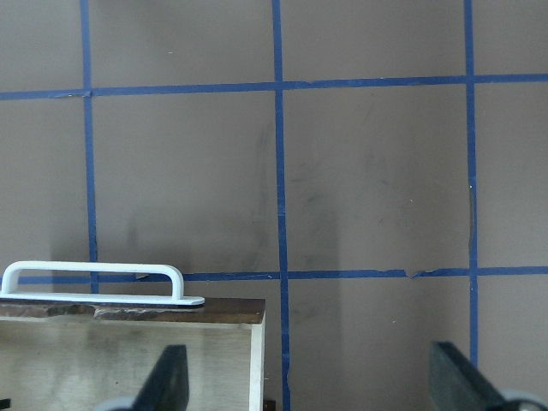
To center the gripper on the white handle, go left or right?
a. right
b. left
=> b. left
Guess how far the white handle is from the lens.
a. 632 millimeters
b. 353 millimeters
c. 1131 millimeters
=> b. 353 millimeters
